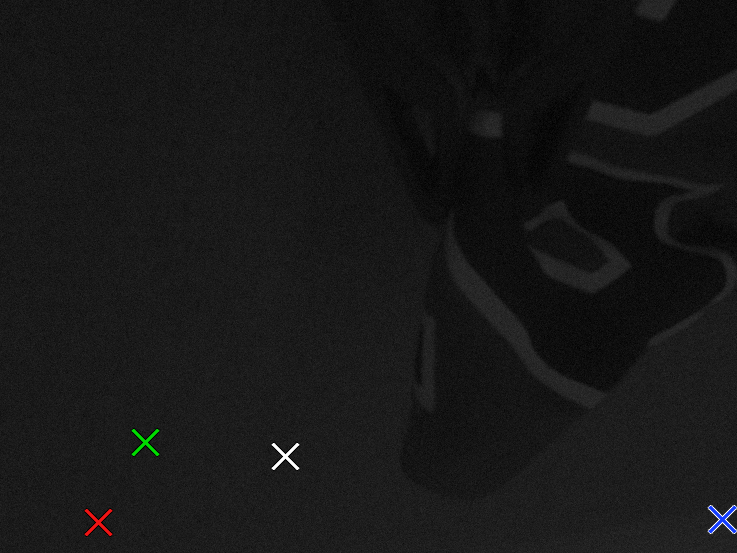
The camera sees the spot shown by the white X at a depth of 25.4 centimetres.
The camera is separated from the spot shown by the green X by 23.0 centimetres.
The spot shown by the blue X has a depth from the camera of 54.8 centimetres.
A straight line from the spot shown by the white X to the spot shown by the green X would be 4.5 centimetres long.
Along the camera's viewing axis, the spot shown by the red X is 25.5 centimetres out.
